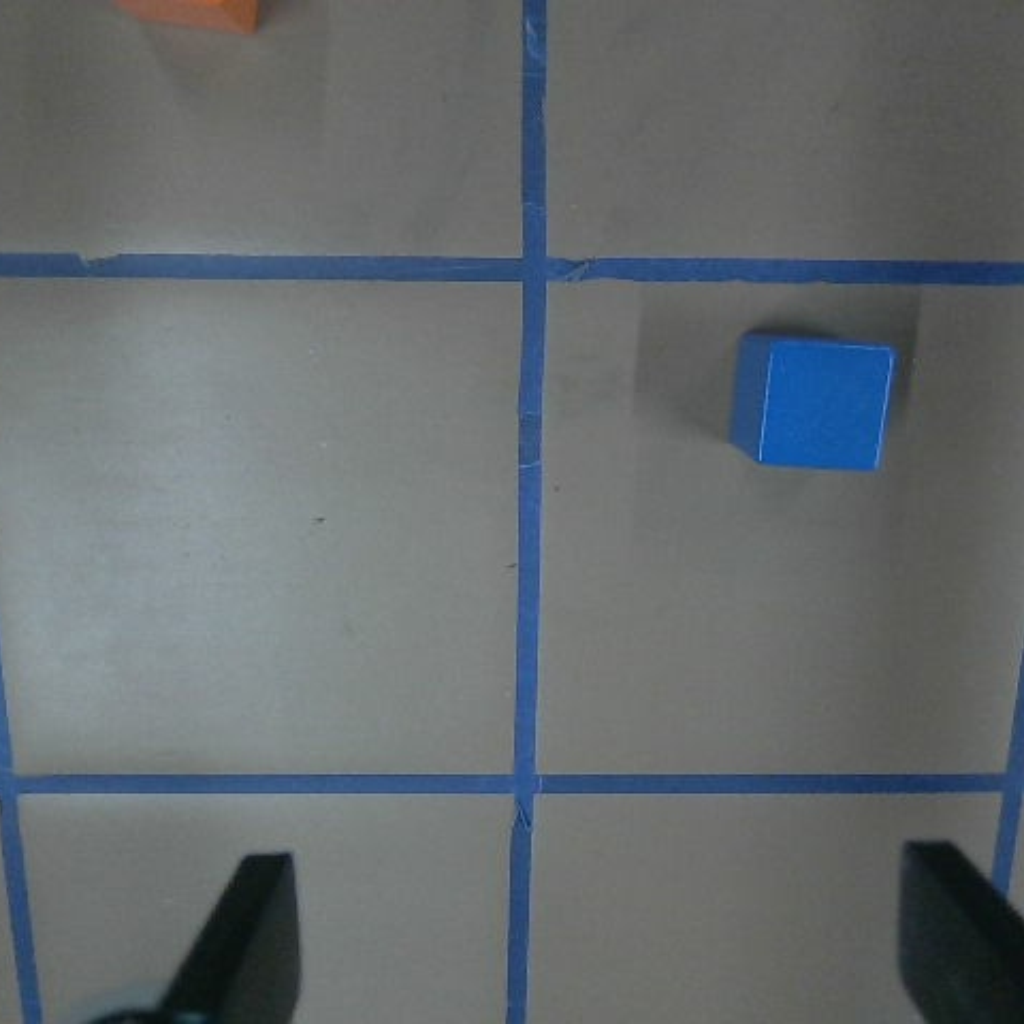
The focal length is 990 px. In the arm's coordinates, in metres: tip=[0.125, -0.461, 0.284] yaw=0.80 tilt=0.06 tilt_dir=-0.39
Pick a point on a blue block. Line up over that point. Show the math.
Blue block: pixel (816, 397)
Going straight down, the gripper lands at: (532, 534)
Gap right in the picture ≈ 0.110 m
Gap up in the picture ≈ 0.062 m
Picture right, in the arm's axes = (cos(yaw), sin(yaw)) = (cos(0.80), sin(0.80)) = (0.697, 0.717)
Picture up, in the arm's axes = (-sin(yaw), cos(yaw)) = (-0.717, 0.697)
Move = gap right × picture right + gap up × picture up = 0.110 × (0.697, 0.717) + 0.062 × (-0.717, 0.697) = (0.032, 0.122) m
New position = tip + move = (0.125, -0.461) + (0.032, 0.122) = (0.157, -0.339) m
Distance to move = √(0.032² + 0.122²) = 0.126 m
Lined up before moving (within 0.02 m)? 0.126 ≥ 0.02, so no
